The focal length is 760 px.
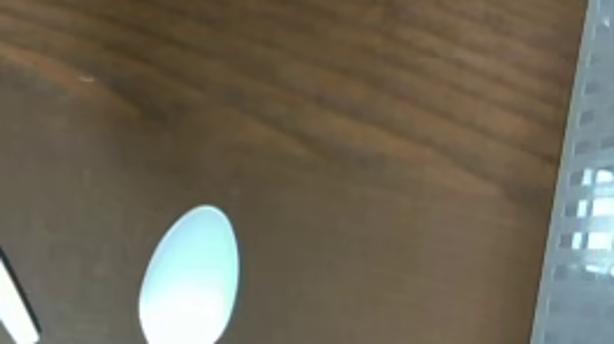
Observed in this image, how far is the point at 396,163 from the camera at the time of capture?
0.330 metres

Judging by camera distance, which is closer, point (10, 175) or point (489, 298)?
point (10, 175)

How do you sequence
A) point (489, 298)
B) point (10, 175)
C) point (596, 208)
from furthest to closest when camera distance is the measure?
point (489, 298) > point (596, 208) > point (10, 175)

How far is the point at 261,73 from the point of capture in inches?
12.52

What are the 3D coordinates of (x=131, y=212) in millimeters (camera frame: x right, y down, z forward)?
(-71, 16, 299)

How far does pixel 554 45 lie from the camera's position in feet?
1.166

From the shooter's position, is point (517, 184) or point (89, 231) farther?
point (517, 184)

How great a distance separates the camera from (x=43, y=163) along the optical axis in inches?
11.47

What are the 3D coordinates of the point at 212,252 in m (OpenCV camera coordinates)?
(-0.039, 0.032, 0.304)

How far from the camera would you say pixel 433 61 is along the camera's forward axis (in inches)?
13.35

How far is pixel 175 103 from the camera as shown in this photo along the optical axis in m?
0.307

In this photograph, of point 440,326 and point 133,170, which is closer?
point 133,170

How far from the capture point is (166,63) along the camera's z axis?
1.009 feet

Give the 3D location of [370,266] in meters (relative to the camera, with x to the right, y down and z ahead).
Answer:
(0.026, 0.040, 0.323)

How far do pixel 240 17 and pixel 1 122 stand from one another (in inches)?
4.22

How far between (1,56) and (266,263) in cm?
13.6

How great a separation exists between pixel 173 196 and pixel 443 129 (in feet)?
0.398

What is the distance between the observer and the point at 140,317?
0.296m

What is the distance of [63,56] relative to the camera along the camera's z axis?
11.69 inches

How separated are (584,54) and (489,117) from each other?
53mm

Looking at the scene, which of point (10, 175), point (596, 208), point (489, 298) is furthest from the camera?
point (489, 298)

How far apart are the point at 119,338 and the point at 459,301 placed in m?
0.145

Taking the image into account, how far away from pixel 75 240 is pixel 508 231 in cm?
18.6
